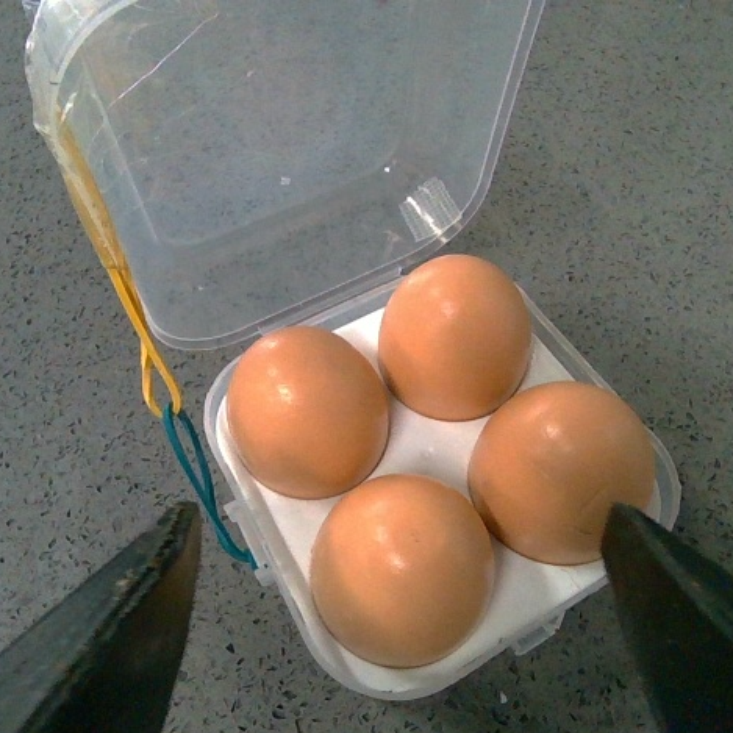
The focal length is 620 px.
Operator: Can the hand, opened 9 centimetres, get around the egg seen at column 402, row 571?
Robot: yes
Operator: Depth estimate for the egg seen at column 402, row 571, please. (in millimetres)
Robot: approximately 127 millimetres
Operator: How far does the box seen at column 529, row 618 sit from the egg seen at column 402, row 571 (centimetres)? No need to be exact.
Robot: approximately 4 centimetres
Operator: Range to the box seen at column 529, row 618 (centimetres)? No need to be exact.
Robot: approximately 14 centimetres
